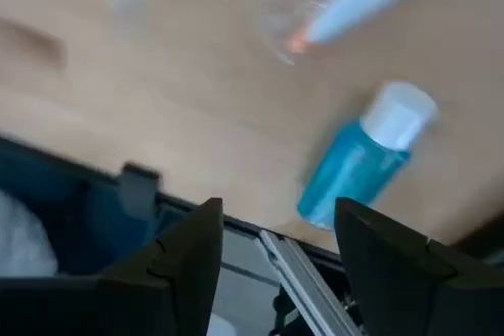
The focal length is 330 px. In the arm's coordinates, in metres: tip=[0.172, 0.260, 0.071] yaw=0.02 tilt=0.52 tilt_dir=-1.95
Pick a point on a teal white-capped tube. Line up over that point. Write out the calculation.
Teal white-capped tube: pixel (363, 167)
Spot straight below the gripper: (303, 78)
Offset right in the picture: about 0.036 m
Offset up in the picture: about -0.038 m
Picture right, in the arm's axes = (cos(yaw), sin(yaw)) = (cos(0.02), sin(0.02)) = (1.000, 0.020)
Picture up, in the arm's axes = (-sin(yaw), cos(yaw)) = (-0.020, 1.000)
Move = offset right * picture right + offset up * picture up = 0.036 * (1.000, 0.020) + (-0.038) * (-0.020, 1.000) = (0.037, -0.037) m
Goal = tip + move = (0.172, 0.260) + (0.037, -0.037) = (0.209, 0.223) m
Distance to move = sqrt(0.037^2 + (-0.037)^2) = 0.052 m
Lined up to begin with (within 0.02 m)? 0.052 >= 0.02, so no
